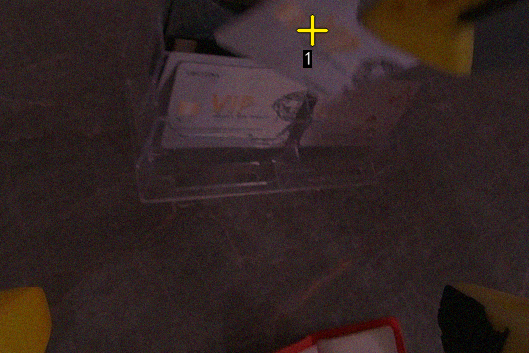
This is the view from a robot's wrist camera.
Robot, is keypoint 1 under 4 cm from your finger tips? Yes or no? no
